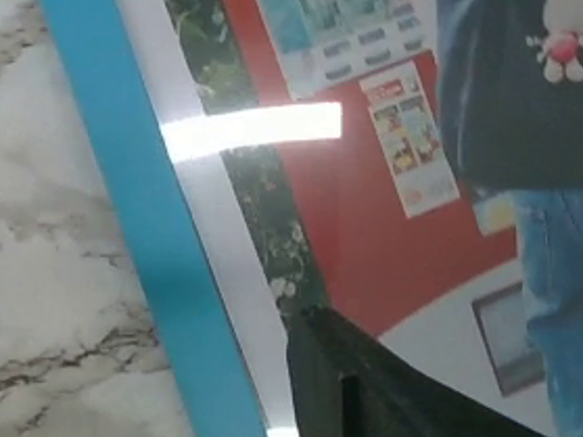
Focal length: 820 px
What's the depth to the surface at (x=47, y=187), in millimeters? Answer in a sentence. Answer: Seen from the camera, the surface at (x=47, y=187) lies at a depth of 238 mm.
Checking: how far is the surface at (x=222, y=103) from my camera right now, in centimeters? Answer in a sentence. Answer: From where the picture was taken, the surface at (x=222, y=103) is about 23.8 cm away.
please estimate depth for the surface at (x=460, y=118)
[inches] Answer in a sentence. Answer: The camera sees the surface at (x=460, y=118) at a depth of 10.1 in.
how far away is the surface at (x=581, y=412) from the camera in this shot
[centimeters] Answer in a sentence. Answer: The surface at (x=581, y=412) lies at roughly 27.0 cm from the camera.
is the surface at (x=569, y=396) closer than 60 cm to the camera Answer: Yes.
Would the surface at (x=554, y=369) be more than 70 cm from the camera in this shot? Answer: No.
